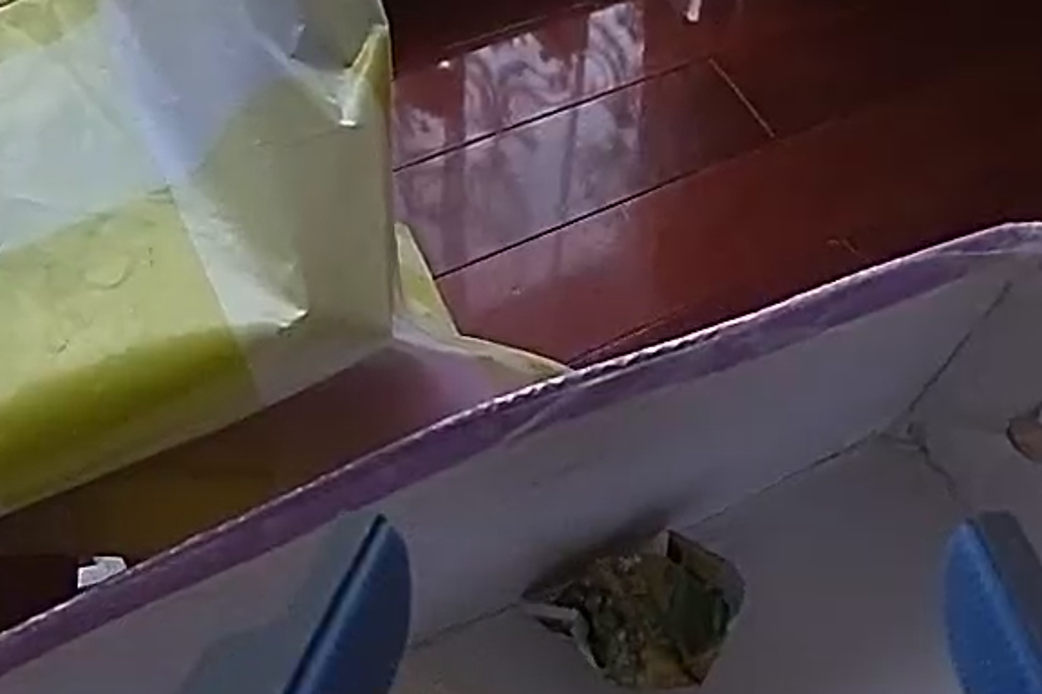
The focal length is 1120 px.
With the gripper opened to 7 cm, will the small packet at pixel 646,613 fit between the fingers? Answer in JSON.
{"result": true}
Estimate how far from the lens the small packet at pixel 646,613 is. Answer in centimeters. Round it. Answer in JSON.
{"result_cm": 29}
